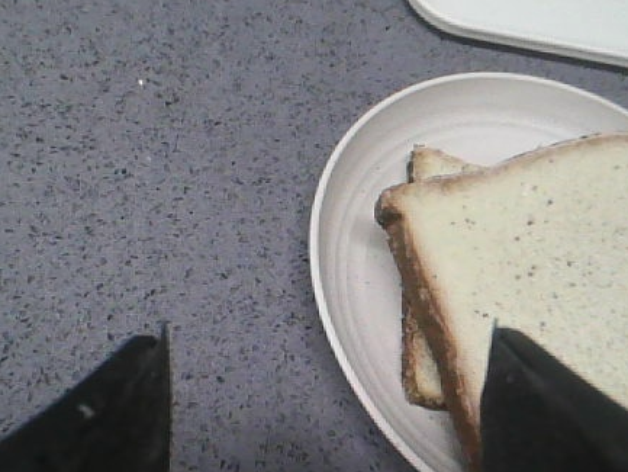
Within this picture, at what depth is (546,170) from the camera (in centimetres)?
26.3

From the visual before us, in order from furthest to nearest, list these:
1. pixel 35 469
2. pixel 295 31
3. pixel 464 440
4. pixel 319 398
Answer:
pixel 295 31 → pixel 319 398 → pixel 464 440 → pixel 35 469

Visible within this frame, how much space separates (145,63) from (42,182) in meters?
0.074

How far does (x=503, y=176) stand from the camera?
260mm

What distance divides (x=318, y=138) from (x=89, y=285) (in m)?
0.116

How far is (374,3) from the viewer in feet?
1.192

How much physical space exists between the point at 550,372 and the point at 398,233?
159 millimetres

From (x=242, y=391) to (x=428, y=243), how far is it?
0.084 metres

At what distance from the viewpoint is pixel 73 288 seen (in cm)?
25.9

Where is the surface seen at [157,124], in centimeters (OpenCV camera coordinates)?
(-6.6, -4.7, 30.0)

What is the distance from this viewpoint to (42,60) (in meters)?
0.304

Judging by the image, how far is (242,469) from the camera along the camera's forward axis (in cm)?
24.1

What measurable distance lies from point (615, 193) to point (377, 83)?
0.124 metres

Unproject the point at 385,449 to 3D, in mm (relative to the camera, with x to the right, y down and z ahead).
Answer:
(25, 75, 255)

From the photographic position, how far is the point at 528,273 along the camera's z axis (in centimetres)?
25.0

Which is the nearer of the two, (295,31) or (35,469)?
(35,469)

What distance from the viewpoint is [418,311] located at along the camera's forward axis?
0.833 feet

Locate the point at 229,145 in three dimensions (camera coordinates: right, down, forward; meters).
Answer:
(-0.036, -0.038, 0.302)

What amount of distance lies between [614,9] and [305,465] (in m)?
0.313

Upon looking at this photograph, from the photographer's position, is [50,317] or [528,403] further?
[50,317]

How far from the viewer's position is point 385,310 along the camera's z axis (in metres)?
0.279

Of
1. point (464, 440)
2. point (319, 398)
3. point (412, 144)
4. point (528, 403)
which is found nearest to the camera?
point (528, 403)
